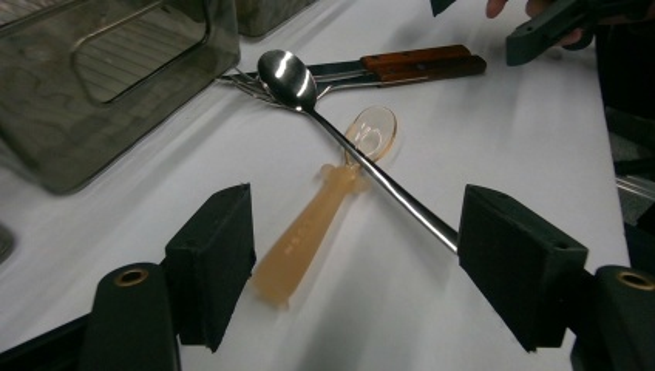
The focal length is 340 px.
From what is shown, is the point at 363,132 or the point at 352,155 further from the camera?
the point at 363,132

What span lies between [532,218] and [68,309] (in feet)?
0.534

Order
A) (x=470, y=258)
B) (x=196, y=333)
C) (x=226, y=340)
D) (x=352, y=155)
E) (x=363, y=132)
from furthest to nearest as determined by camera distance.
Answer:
(x=363, y=132) > (x=352, y=155) > (x=226, y=340) > (x=470, y=258) > (x=196, y=333)

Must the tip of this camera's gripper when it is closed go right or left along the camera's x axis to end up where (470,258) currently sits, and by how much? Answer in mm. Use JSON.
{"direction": "right", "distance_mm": 31}

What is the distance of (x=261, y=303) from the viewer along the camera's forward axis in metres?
0.140

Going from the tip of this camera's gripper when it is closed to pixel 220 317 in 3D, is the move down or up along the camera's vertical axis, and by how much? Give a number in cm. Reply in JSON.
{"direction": "down", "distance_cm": 2.2}

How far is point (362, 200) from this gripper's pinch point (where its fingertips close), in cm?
6.6

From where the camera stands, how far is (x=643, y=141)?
1.111 meters

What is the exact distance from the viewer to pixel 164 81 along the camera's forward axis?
18.4 cm

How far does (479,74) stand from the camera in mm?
271

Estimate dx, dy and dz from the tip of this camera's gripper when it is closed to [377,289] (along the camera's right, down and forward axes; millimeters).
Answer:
(13, 39, 36)

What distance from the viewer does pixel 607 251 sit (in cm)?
17.7

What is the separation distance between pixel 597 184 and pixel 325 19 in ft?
0.810

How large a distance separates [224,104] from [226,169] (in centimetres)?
5.5

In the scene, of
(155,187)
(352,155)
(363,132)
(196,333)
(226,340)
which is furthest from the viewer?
(363,132)

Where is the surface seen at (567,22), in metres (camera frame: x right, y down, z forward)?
(0.139, -0.094, 0.192)

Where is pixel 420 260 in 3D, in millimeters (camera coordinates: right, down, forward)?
(45, 36, 161)

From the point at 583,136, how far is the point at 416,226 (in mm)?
160

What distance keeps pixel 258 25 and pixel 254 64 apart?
35 mm

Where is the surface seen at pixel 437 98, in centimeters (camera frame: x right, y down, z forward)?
(8.1, -6.4, 24.5)

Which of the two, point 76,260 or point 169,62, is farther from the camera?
point 169,62

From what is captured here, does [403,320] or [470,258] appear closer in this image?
[470,258]

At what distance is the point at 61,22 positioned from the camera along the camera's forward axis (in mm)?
126

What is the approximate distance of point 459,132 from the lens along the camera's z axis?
22.4 cm

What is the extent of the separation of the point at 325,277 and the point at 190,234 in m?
0.089

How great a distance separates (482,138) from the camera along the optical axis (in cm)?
22.3

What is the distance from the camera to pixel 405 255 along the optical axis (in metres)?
0.162
